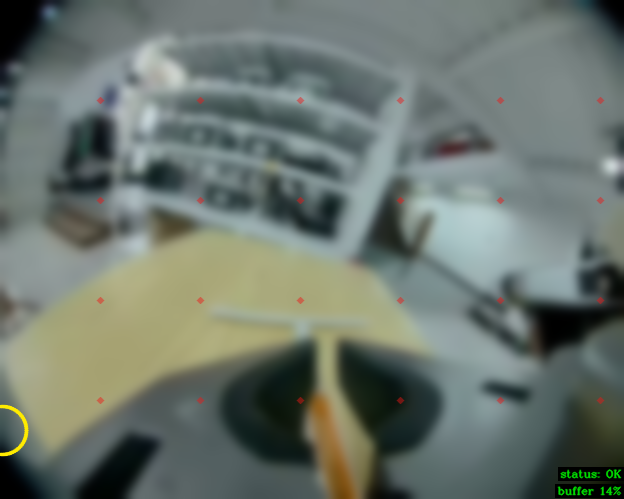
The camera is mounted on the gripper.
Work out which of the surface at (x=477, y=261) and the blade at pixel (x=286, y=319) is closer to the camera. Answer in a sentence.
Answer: When the surface at (x=477, y=261) and the blade at pixel (x=286, y=319) are compared by distance to the camera, the closer is the blade at pixel (x=286, y=319).
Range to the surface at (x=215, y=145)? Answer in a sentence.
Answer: The z-distance from the camera to the surface at (x=215, y=145) is 36.6 inches.
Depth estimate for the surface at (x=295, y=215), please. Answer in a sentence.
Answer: The surface at (x=295, y=215) is at a depth of 49.6 inches.
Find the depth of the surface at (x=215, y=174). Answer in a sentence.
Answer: Seen from the camera, the surface at (x=215, y=174) lies at a depth of 42.6 inches.
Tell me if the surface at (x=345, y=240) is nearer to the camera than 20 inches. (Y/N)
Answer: N.
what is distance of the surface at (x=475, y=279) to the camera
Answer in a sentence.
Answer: In this image, the depth of the surface at (x=475, y=279) is roughly 116.9 inches.
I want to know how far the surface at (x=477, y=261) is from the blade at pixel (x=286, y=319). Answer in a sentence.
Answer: As the crow flies, the surface at (x=477, y=261) to the blade at pixel (x=286, y=319) is 200.7 inches.
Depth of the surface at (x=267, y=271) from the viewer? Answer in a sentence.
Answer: Along the camera's viewing axis, the surface at (x=267, y=271) is 14.2 inches out.
